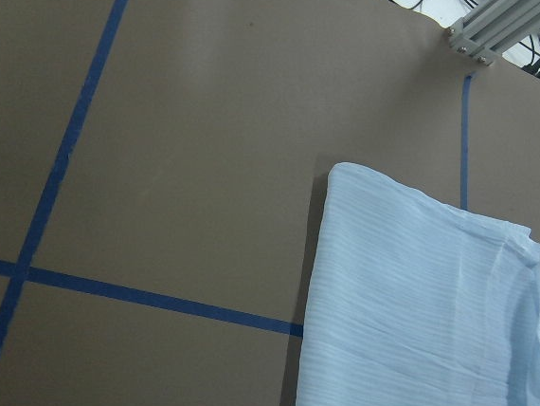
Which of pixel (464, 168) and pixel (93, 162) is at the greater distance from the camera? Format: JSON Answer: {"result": "pixel (464, 168)"}
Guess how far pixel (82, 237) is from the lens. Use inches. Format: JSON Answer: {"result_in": 12.9}
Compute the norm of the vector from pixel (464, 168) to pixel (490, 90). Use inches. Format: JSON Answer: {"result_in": 5.2}
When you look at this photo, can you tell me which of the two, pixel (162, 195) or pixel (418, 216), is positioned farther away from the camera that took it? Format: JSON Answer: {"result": "pixel (418, 216)"}
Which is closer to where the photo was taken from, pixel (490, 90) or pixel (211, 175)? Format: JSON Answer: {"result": "pixel (211, 175)"}
